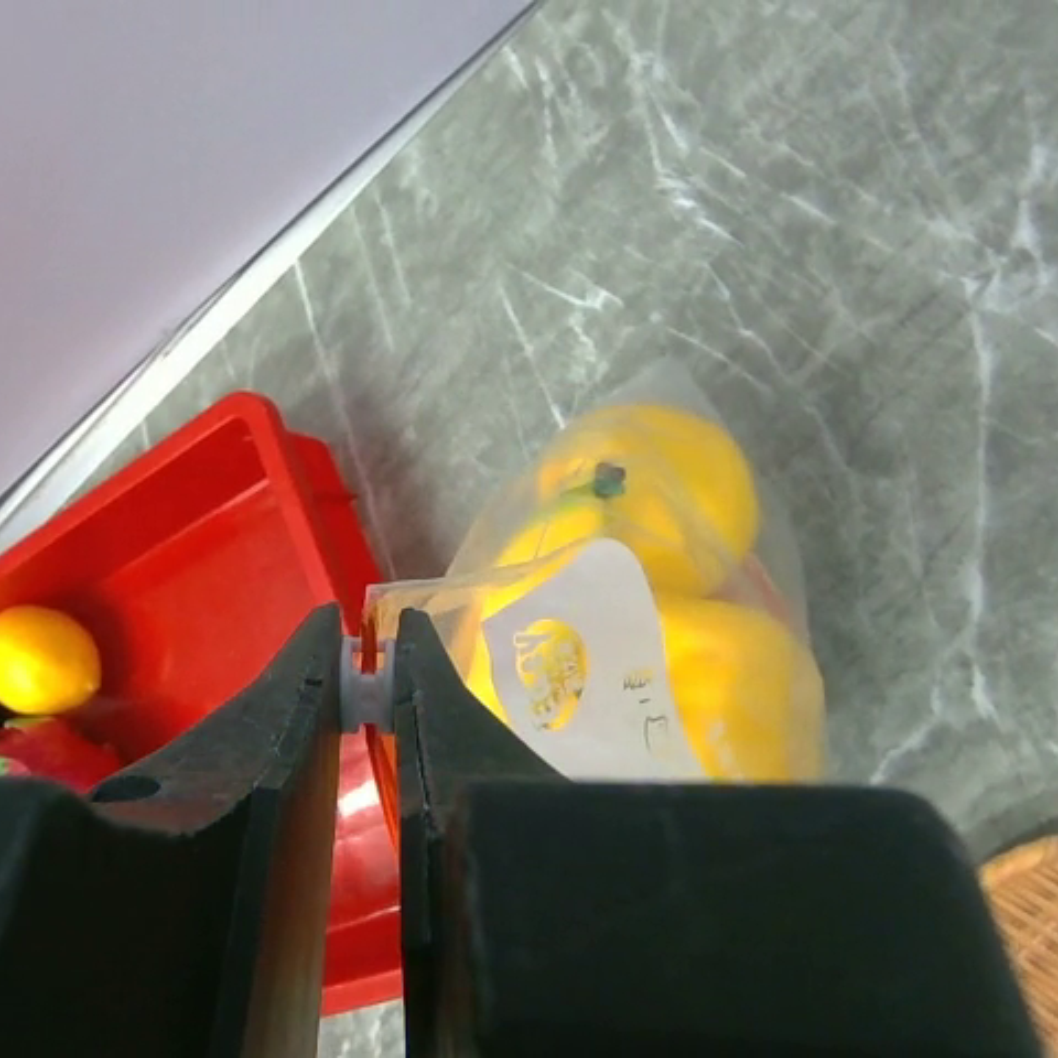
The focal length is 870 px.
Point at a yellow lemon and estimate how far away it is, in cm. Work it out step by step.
Pixel: (38, 660)
Edges: (39, 607), (39, 715)
Size in the image = 715 - 607 = 108 px
True size ≈ 6.8 cm
Depth = focal length * true size / size in the image = 870 * 6.8 / 108 = 54.8 cm
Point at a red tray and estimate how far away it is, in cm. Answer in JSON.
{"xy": [195, 560], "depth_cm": 54.1}
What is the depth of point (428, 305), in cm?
47.0
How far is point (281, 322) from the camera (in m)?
0.516
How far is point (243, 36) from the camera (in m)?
0.389
